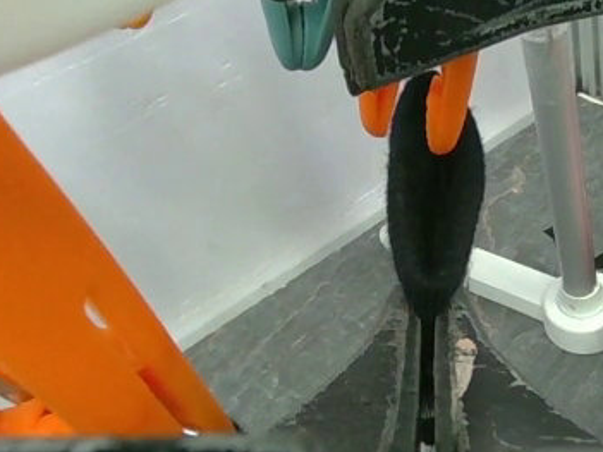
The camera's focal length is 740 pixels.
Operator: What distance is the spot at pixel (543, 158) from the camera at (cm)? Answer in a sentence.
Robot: I'd say 41.1 cm.
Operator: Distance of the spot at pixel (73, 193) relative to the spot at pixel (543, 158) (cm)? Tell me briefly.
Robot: Around 33.4 cm.
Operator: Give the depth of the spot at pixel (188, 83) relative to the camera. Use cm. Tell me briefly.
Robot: Close to 56.5 cm.
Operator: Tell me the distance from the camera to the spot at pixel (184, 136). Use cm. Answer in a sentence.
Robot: It's roughly 58.3 cm from the lens.
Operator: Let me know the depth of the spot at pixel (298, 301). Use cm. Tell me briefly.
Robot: Maybe 63.3 cm.
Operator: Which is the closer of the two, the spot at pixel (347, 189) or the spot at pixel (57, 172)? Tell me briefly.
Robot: The spot at pixel (57, 172).
